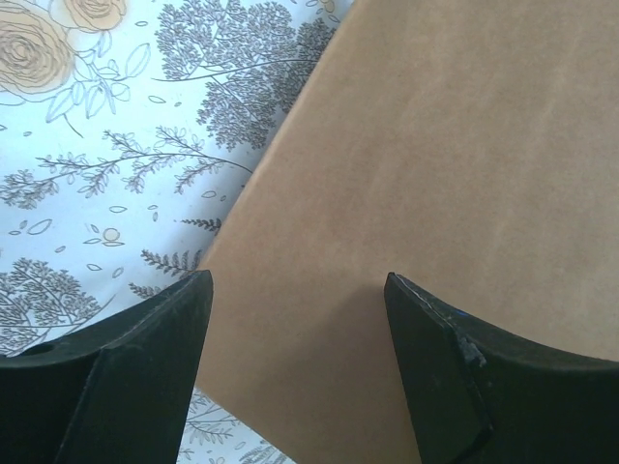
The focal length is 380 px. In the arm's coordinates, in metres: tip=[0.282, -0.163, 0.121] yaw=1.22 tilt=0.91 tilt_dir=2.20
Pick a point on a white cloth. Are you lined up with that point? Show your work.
White cloth: pixel (142, 108)
Where the gripper would land if lowered straight down: (293, 279)
Gap right in the image ≈ -0.031 m
Gap up in the image ≈ 0.076 m
Image right, in the arm's axes = (cos(yaw), sin(yaw)) = (cos(1.22), sin(1.22)) = (0.344, 0.939)
Image up, in the arm's axes = (-sin(yaw), cos(yaw)) = (-0.939, 0.344)
Move = gap right · image right + gap up · image up = -0.031 · (0.344, 0.939) + 0.076 · (-0.939, 0.344) = (-0.082, -0.003) m
New position = tip + move = (0.282, -0.163) + (-0.082, -0.003) = (0.200, -0.166) m
Distance to move = √((-0.082)² + (-0.003)²) = 0.082 m
Lined up (within 0.02 m)? 0.082 ≥ 0.02, so no
